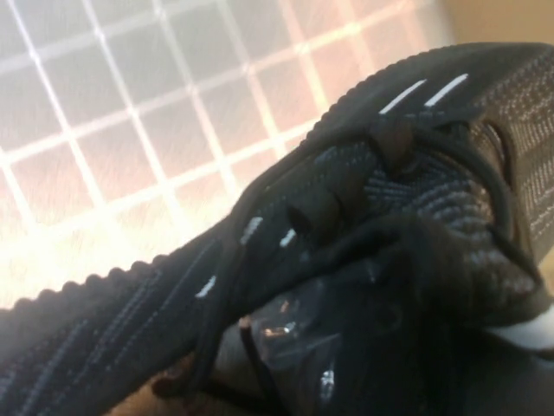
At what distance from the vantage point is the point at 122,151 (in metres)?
0.32

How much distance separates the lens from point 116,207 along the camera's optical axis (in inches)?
12.37

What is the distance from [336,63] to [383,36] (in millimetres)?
40

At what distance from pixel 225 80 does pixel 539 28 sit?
18.4 cm

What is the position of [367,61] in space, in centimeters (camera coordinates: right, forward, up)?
(6.7, 35.8, 10.4)

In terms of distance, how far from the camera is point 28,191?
30.2cm

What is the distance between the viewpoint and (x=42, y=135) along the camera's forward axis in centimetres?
30.5

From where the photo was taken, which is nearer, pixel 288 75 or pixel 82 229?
pixel 82 229

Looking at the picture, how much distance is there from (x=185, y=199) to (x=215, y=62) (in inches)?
3.51

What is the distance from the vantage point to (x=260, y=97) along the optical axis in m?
0.34

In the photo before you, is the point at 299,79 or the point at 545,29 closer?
the point at 545,29

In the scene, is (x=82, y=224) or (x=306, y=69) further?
(x=306, y=69)

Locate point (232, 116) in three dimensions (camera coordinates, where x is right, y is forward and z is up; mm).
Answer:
(-24, 334, 62)

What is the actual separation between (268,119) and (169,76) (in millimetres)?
68

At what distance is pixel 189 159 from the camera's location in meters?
0.33

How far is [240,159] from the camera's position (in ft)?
1.10

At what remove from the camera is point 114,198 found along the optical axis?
314 millimetres

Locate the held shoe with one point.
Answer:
[364,172]
